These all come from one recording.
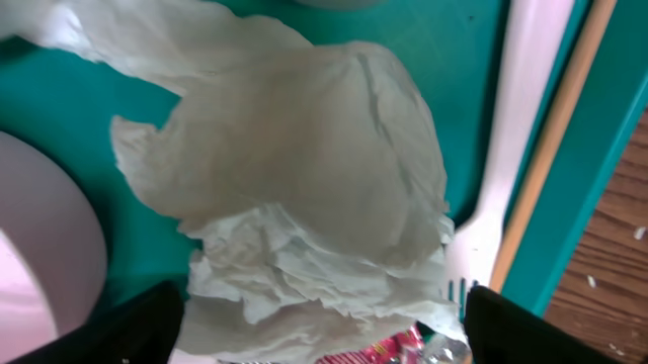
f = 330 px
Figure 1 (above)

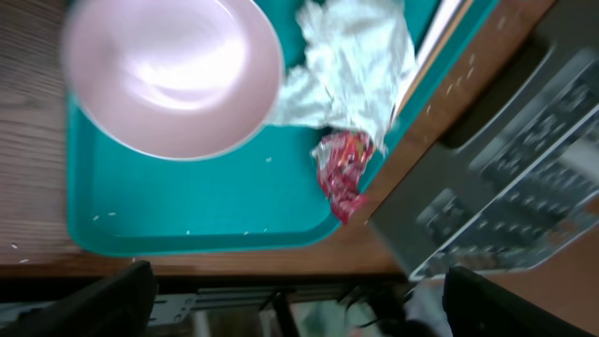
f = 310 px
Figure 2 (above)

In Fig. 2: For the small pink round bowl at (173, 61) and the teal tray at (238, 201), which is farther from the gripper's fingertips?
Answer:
The teal tray
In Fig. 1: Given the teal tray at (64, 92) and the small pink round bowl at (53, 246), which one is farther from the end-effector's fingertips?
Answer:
The teal tray
